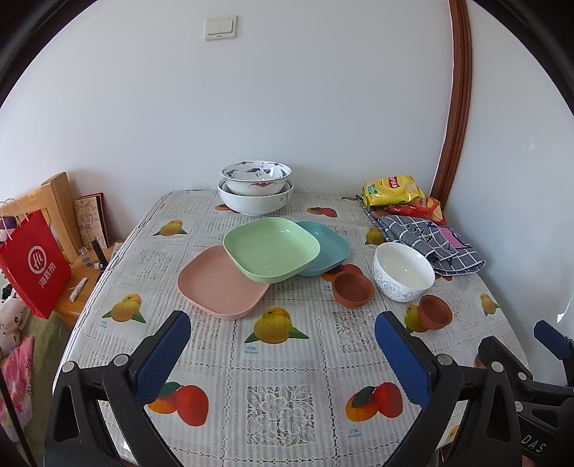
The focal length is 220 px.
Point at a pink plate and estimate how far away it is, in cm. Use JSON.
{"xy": [216, 286], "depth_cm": 34.6}
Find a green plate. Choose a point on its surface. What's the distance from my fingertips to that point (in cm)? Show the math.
Where the fingertips would meet: at (283, 307), depth ≈ 13.1 cm
Green plate: at (269, 250), depth ≈ 38.9 cm
Forward = object depth − fingertip depth = 38.9 − 13.1 = 25.8 cm
Right of the fingertips ≈ -2.4 cm
Down from the fingertips ≈ -3.4 cm
Total distance = √(forward² + right² + down²) = √(25.8² + (-2.4)² + (-3.4)²) = 26.1 cm
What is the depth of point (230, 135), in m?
0.570
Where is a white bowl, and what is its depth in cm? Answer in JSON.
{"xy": [403, 274], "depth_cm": 38.2}
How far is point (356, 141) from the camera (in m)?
0.601
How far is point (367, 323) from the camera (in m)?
0.314
